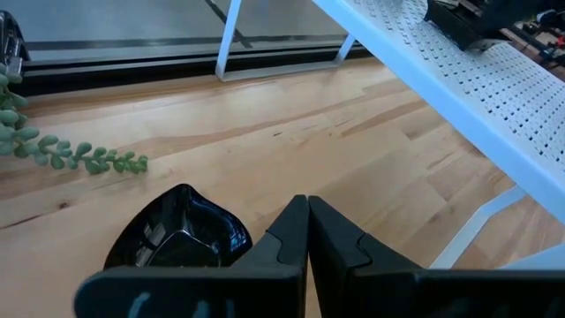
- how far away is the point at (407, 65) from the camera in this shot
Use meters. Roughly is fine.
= 0.17
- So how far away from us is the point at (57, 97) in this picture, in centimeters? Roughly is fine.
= 24
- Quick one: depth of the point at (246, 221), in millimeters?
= 234
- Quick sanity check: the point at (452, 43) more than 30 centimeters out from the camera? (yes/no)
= no
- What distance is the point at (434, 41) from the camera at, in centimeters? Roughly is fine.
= 21
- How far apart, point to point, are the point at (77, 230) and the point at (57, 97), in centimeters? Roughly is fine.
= 13
